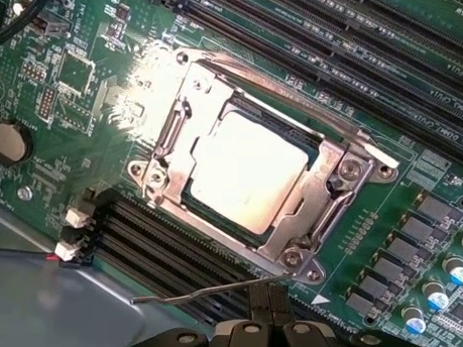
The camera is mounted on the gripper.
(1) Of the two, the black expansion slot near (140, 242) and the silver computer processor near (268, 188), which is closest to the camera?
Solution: the silver computer processor
